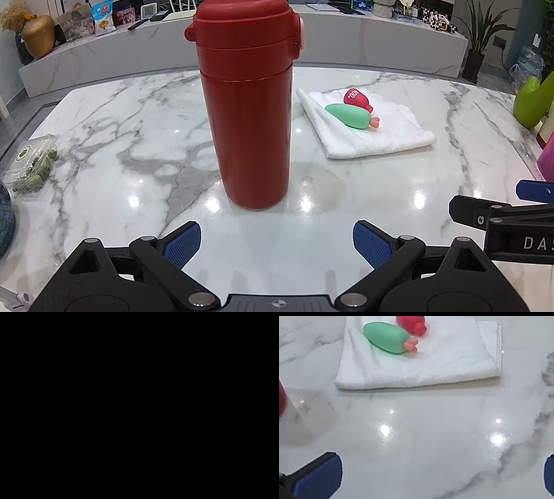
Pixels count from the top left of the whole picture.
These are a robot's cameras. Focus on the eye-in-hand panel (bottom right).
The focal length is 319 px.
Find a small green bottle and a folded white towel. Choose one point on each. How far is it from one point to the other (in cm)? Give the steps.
Small green bottle: at (386, 337), depth ≈ 30.6 cm
Folded white towel: at (424, 353), depth ≈ 30.5 cm
Offset across the image ≈ 4.1 cm
Depth offset = 30.6 − 30.5 = 0.1 cm
Total distance = √(offset across the image² + depth offset²) = √(4.1² + 0.1²) = 4.1 cm
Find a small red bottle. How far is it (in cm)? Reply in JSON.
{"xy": [410, 318], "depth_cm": 32.6}
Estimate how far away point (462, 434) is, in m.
0.247
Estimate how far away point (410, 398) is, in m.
0.279
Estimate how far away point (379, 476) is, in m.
0.223
